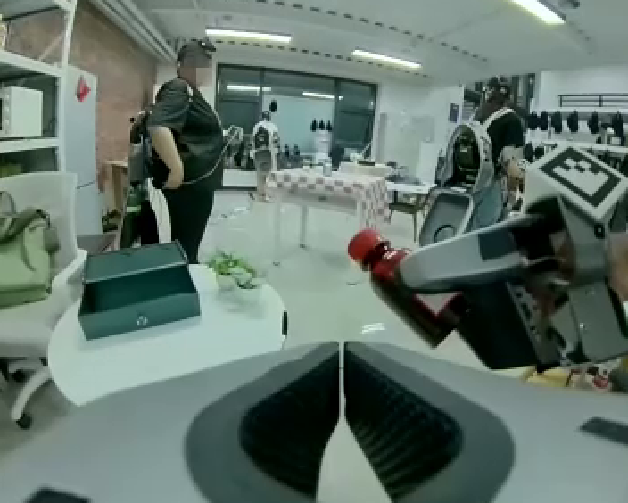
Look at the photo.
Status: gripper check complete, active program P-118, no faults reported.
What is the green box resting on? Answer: It is resting on a round white table.
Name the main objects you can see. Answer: Grippers, red-capped bottle, green box, plant, tables, chair, green bag, backpacks, shelves
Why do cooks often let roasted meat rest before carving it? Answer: Resting helps the meat hold on to its juices, so less runs out when it is cut.
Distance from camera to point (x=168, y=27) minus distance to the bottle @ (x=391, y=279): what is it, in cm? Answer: 293 centimetres
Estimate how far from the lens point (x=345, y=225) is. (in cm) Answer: 327 centimetres
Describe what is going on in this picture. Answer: A gripper's dark ridged jaws fill the bottom of the view, and a second gripper on the right holds a dark red bottle with a red cap. On the left, a round white table holds a dark green box and a small leafy plant. Several people wearing backpacks stand further back in a bright room with shelves and a table with a checked cloth.
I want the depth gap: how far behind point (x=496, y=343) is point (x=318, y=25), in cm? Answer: 268 centimetres
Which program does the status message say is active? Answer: The active program is P-118.
